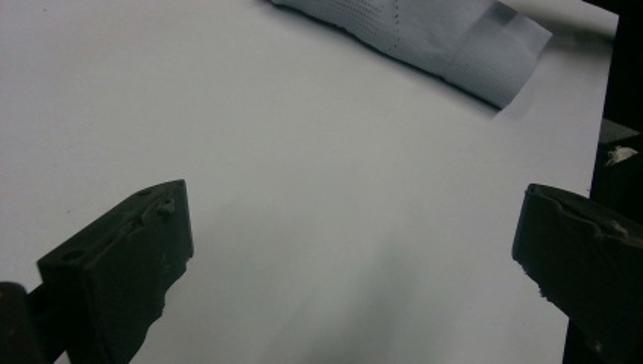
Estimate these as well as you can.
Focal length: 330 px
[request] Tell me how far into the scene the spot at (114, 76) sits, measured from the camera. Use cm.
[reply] That's 23 cm.
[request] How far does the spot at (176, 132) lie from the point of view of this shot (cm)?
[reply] Approximately 21 cm.
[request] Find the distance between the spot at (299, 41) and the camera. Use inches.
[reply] Depth: 12 in.
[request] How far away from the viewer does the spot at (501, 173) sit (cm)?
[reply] Close to 22 cm.
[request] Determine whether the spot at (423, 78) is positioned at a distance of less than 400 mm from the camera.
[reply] Yes.
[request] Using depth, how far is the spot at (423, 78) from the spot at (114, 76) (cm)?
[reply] It comes to 24 cm.
